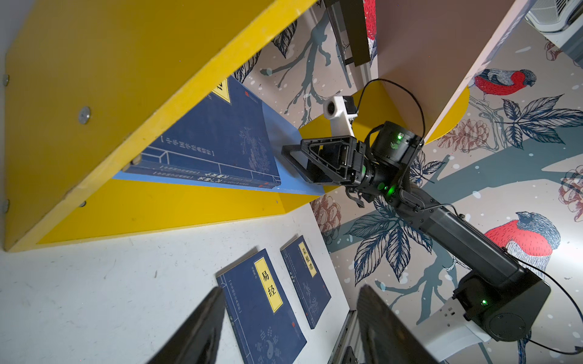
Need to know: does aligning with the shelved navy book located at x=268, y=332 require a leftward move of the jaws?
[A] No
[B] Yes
B
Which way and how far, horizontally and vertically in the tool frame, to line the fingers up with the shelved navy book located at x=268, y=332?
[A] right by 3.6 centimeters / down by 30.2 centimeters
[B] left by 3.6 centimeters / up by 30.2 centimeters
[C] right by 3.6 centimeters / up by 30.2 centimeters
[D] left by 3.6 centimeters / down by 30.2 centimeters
D
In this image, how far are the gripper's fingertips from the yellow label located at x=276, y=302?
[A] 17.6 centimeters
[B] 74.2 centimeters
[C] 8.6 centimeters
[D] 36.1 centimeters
D
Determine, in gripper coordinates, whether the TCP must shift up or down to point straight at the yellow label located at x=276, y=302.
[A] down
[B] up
A
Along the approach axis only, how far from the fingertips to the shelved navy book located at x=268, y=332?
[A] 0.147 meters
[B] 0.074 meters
A
